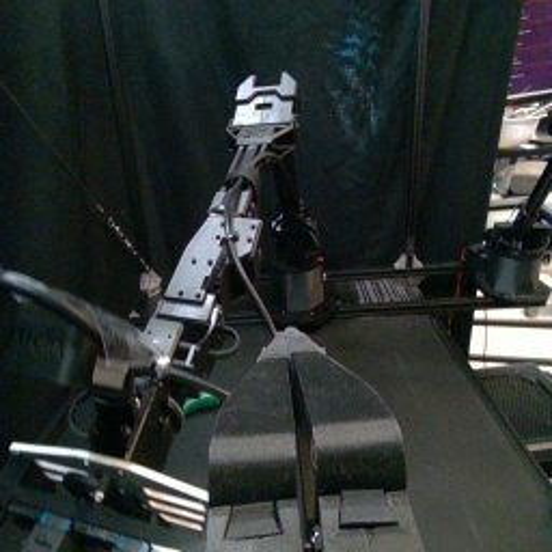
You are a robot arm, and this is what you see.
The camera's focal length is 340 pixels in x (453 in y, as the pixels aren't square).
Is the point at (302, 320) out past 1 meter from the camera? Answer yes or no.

No.

